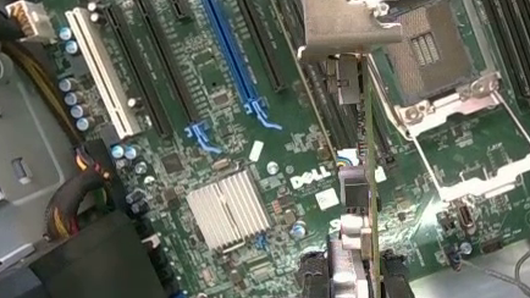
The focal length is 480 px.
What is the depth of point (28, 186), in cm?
26.3
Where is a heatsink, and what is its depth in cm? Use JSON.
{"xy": [230, 213], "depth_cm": 31.7}
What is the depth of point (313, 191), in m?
0.320
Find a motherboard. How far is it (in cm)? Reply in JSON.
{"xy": [177, 15], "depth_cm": 30.2}
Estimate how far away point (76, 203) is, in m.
0.258
